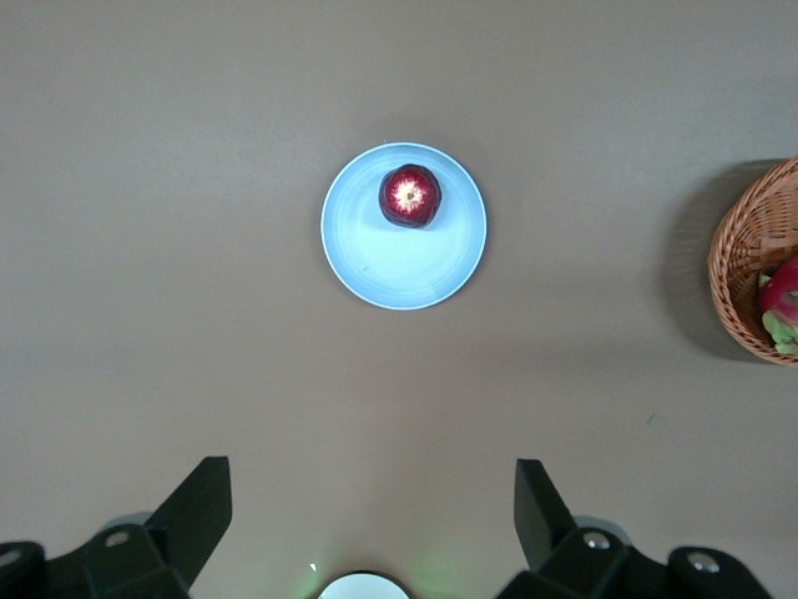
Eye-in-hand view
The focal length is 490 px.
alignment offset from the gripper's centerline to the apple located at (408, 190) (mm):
15 to the right, 153 up
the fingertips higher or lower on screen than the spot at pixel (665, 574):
higher
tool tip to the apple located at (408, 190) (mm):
396
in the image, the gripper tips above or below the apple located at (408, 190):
below
